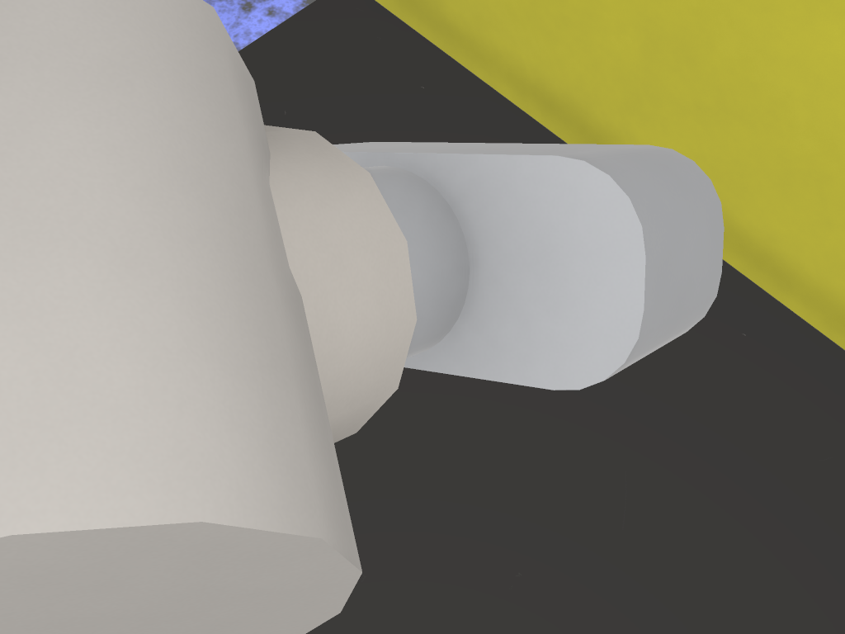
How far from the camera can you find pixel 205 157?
168mm

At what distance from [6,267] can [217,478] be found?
0.040 metres

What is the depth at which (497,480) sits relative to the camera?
0.753 metres

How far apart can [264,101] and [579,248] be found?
0.730 m

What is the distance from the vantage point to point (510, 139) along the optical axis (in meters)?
0.914

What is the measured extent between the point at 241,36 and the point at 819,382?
137.4 cm

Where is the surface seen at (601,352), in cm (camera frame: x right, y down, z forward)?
(4.4, 0.9, 25.0)

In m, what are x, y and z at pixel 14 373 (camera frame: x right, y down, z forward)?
(-0.051, 0.007, 0.127)

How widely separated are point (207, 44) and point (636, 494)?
623 mm

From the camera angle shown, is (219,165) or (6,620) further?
(219,165)

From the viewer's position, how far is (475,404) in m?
0.783

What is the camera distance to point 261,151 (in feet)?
0.648

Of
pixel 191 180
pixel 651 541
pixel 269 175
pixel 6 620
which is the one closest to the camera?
pixel 6 620

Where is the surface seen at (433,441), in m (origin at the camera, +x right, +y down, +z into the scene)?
(0.008, 0.094, 0.767)

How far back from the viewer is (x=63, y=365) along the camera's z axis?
0.131 metres

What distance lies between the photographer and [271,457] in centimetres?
14.4

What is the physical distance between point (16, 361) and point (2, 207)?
0.080ft

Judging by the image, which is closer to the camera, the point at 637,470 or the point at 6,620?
the point at 6,620

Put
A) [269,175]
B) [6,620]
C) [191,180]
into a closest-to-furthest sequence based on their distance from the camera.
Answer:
[6,620] < [191,180] < [269,175]

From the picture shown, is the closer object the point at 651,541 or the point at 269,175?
the point at 269,175

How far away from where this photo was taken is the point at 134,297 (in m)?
0.141

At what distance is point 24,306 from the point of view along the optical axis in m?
0.133

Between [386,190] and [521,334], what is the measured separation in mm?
51
